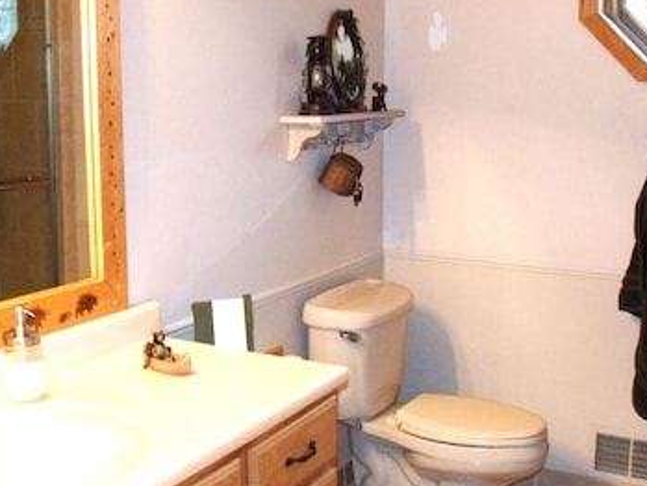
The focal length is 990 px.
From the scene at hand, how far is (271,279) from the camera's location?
2986mm

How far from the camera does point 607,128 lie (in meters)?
3.25

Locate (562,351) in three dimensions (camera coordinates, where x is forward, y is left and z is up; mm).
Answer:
(3436, -826, -375)

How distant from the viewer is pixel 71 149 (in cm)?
218

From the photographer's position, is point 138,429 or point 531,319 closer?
point 138,429

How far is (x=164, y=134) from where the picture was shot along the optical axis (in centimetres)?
245

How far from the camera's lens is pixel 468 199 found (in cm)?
351

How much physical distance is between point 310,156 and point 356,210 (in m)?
0.39

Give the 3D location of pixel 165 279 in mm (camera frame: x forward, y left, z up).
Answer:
(2504, 403, -92)

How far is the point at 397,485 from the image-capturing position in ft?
10.6

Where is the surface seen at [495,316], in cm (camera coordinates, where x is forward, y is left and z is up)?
(353, -61, -26)

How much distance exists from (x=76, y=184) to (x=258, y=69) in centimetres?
79

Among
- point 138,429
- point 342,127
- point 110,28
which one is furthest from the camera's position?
point 342,127

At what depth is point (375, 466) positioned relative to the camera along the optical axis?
10.7ft

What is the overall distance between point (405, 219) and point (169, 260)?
1.33m

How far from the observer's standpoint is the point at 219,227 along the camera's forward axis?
2.71 meters

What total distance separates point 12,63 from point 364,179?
165 centimetres

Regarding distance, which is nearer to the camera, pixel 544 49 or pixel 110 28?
pixel 110 28

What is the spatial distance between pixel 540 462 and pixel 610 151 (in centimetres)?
104

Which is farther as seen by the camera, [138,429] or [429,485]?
[429,485]

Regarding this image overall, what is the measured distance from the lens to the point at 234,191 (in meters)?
2.75

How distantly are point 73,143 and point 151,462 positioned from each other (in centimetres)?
84

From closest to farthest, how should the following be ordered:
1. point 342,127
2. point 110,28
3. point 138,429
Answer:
1. point 138,429
2. point 110,28
3. point 342,127
